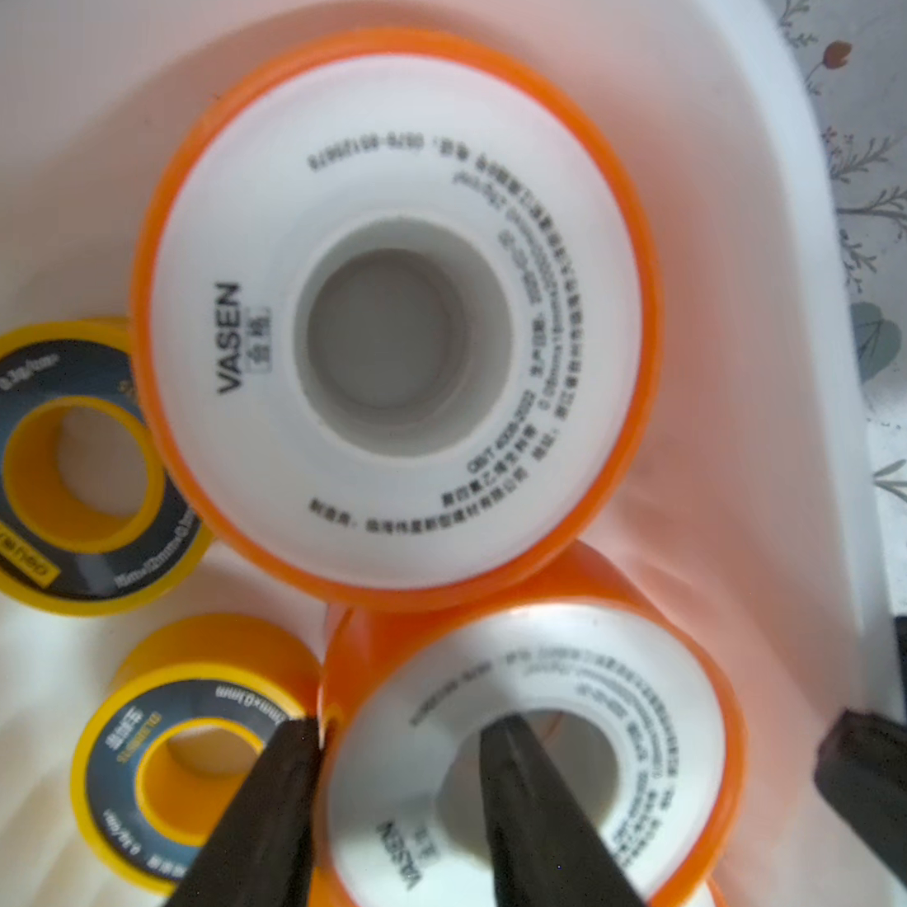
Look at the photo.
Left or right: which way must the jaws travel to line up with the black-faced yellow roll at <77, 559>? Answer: Going by the photo, left.
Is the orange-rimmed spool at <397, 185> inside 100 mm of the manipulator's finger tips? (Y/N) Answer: Y.
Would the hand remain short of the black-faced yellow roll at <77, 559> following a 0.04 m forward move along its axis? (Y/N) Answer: N.
